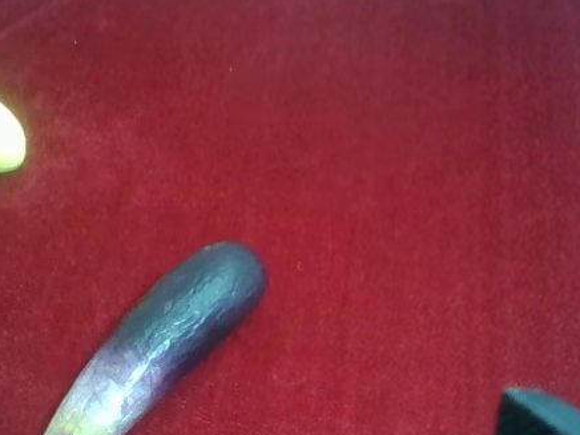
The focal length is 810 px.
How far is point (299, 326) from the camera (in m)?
0.407
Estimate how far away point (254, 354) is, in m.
0.400
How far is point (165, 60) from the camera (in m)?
0.517
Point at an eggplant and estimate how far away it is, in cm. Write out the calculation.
Location: (150, 361)
Edge pixels: (106, 341), (162, 396)
Size in the image = √((162 - 106)² + (396 - 341)²) = 78 px
Real size ≈ 3.5 cm
Depth = focal length · real size / size in the image = 810 · 3.5 / 78 = 36.3 cm
